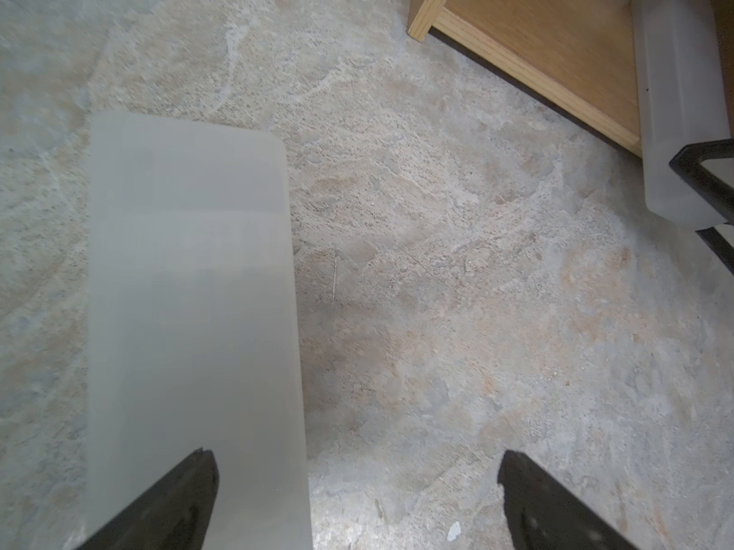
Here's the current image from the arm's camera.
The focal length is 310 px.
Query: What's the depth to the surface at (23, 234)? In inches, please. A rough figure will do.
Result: 4 in.
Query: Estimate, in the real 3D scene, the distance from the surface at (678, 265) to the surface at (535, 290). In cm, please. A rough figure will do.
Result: 18 cm.
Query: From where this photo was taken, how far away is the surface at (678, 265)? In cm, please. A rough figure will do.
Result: 28 cm.
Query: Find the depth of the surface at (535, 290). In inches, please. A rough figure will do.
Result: 8 in.
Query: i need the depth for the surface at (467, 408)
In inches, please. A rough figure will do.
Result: 7 in.
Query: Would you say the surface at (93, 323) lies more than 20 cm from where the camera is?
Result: No.
